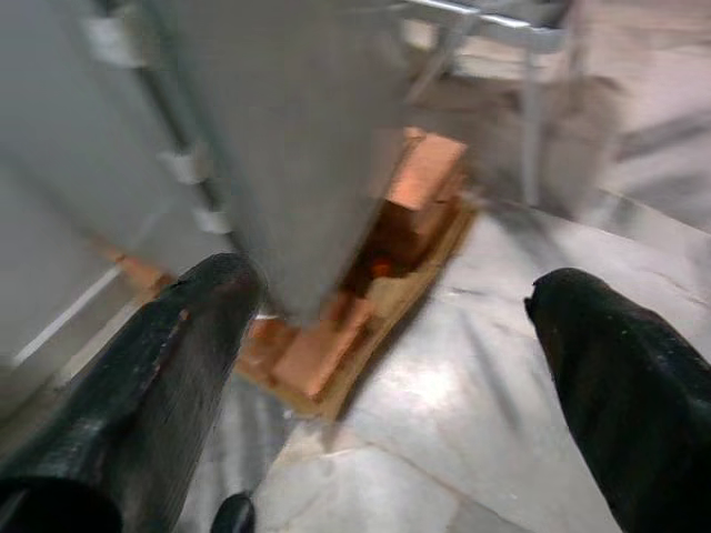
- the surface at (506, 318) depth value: 0.894 meters.
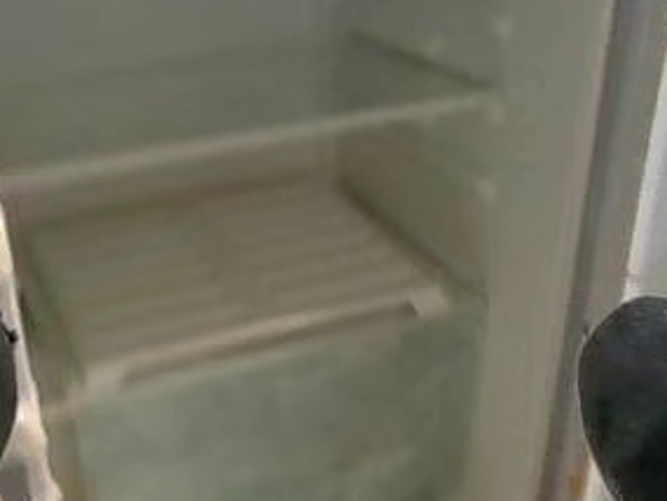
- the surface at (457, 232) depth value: 0.808 meters.
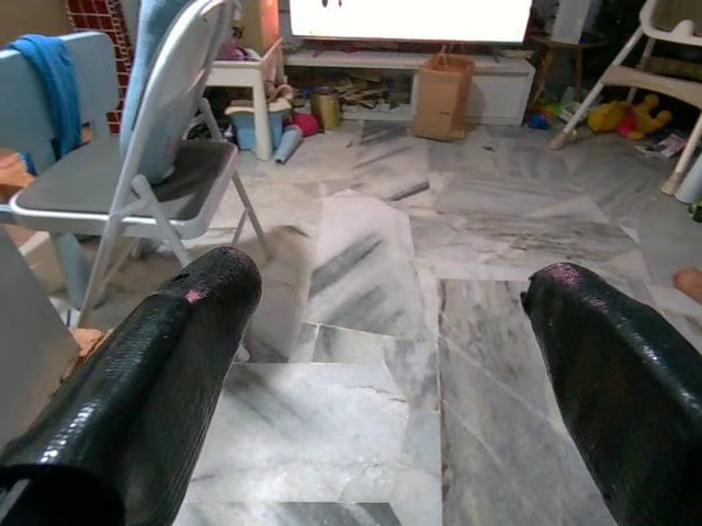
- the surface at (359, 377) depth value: 1.027 meters.
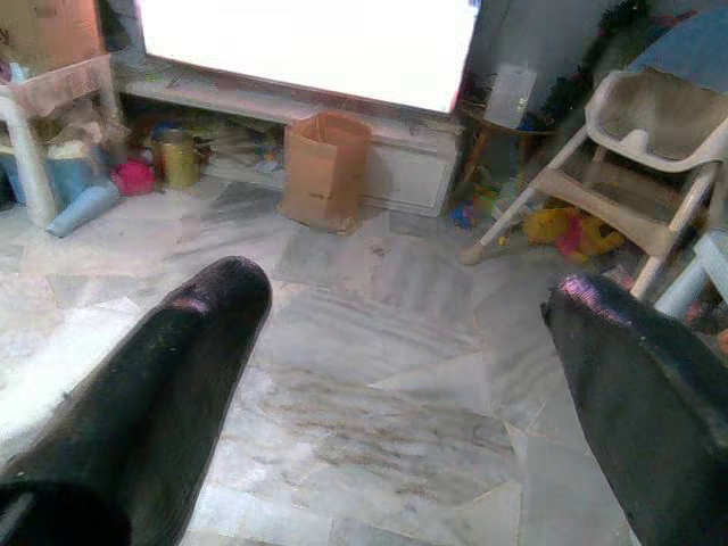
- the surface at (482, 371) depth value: 1.160 meters.
